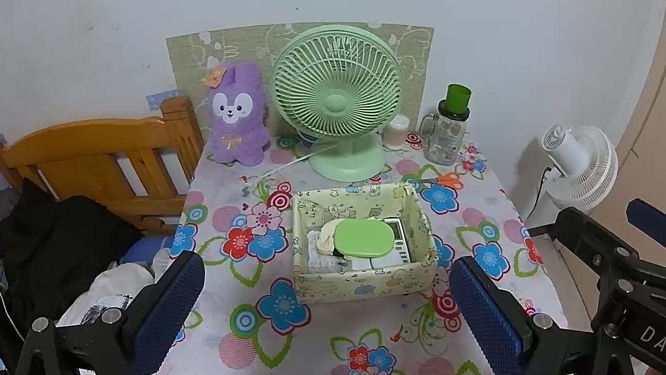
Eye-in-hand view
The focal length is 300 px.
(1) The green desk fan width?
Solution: 21.5 centimetres
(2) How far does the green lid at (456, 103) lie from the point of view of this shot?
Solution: 55.8 centimetres
